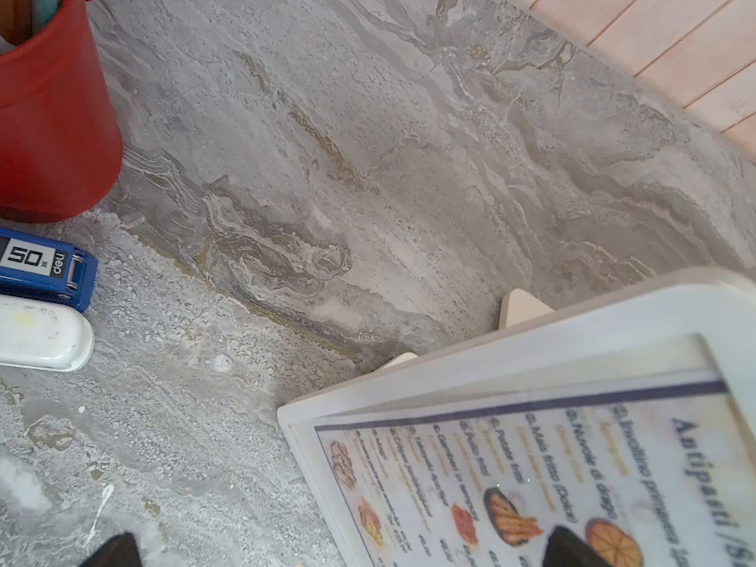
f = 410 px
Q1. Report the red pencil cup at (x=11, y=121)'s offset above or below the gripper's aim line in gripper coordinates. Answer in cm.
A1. It's 7.8 centimeters up in the gripper's frame.

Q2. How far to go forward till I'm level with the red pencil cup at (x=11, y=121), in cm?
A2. It's 11.1 centimeters.

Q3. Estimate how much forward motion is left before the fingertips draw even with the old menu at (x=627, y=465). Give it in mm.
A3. 25 millimeters ahead.

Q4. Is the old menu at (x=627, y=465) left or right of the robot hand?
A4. Going by the photo, right.

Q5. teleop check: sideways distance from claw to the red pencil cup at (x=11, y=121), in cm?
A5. Around 12.6 centimeters to the left.

